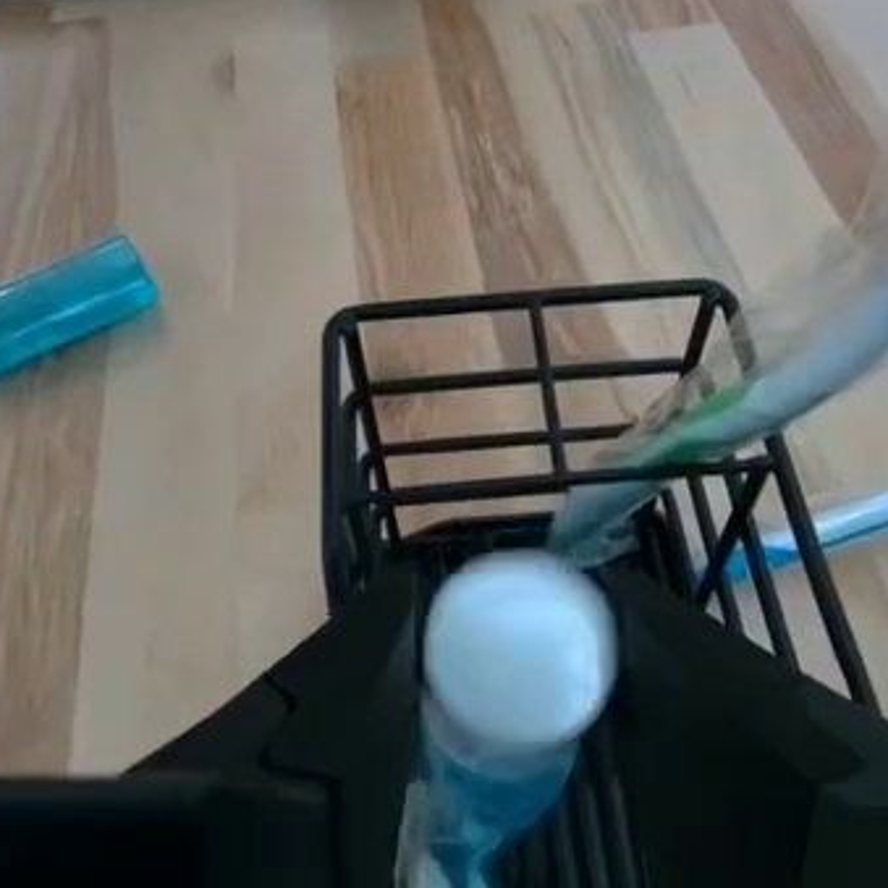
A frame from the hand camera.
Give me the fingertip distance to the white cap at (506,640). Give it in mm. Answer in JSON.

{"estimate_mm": 16}

